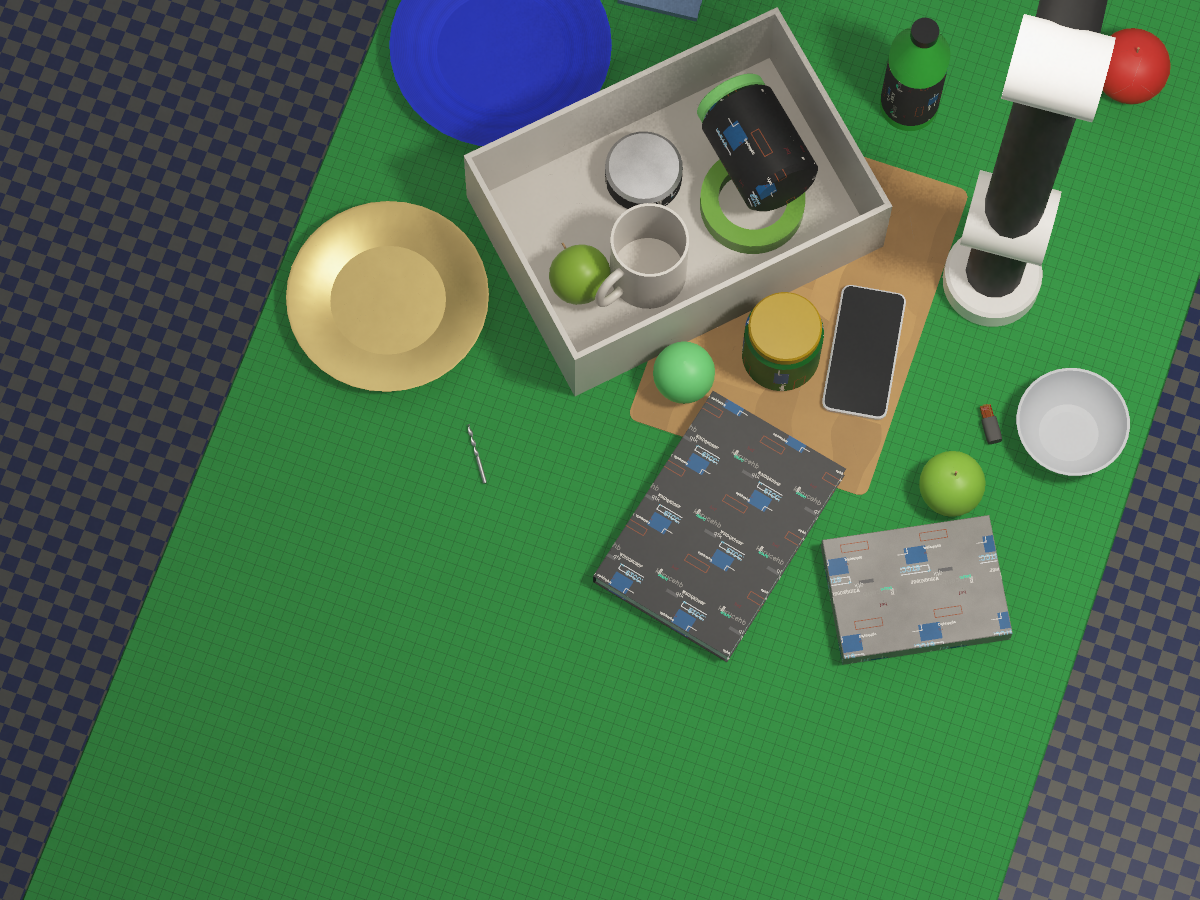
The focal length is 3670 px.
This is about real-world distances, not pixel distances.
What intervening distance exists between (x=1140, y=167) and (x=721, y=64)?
18.78 inches

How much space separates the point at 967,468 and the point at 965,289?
0.213m

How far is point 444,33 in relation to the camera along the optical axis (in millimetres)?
4096

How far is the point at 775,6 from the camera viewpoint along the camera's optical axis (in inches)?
161.94

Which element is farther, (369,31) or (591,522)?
(369,31)

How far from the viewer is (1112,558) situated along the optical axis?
479.7 cm

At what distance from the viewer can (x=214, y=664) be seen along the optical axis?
3878 millimetres

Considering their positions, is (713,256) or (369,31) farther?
(369,31)

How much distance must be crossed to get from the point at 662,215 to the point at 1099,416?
518 mm

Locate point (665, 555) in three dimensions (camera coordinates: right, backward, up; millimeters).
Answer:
(69, -3892, -112)

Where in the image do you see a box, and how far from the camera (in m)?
(916, 589), 3.881 m

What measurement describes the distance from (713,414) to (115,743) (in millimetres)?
724

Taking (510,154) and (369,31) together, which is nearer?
(510,154)

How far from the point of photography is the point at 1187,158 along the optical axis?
4061 millimetres

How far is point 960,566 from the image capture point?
3889 mm

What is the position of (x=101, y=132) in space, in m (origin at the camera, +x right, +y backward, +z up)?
(-0.674, -4.970, 0.429)

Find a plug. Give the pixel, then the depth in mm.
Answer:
(990,425), 3950 mm

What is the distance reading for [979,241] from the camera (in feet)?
12.509

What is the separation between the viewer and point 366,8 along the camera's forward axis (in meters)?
5.029
